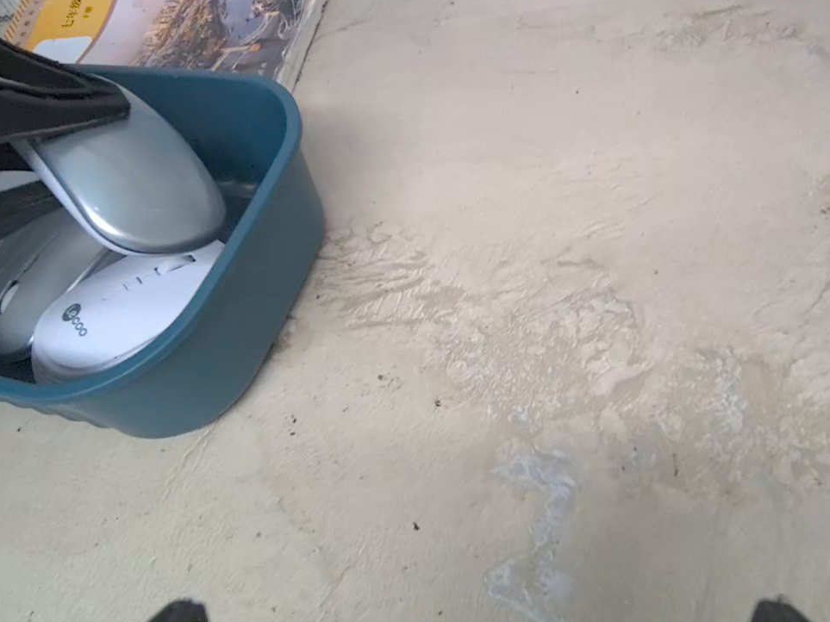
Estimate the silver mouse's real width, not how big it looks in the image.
Width-wise, the silver mouse comes in at 5.7 cm.
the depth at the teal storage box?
As far as I can tell, the teal storage box is 24.3 cm from the camera.
